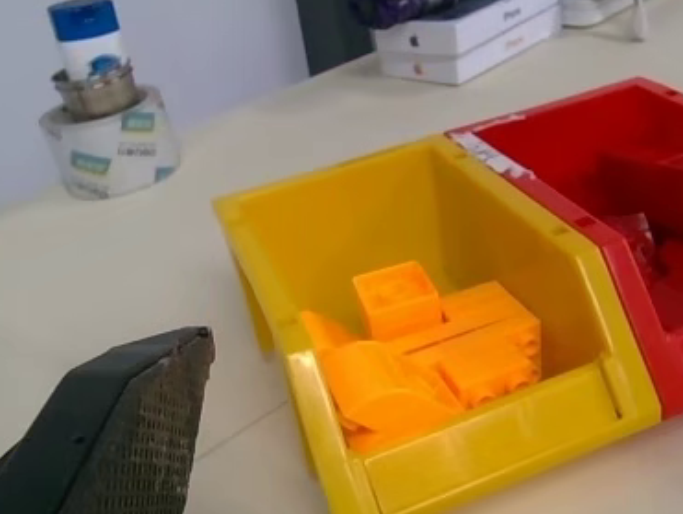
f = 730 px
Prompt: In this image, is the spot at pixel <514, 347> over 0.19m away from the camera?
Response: Yes

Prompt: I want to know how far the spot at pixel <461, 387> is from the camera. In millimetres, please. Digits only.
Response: 271

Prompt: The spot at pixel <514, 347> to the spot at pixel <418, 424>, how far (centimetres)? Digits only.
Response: 6.3

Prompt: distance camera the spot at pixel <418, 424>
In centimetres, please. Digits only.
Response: 24.4

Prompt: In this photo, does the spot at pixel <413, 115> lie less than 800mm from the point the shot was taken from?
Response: Yes

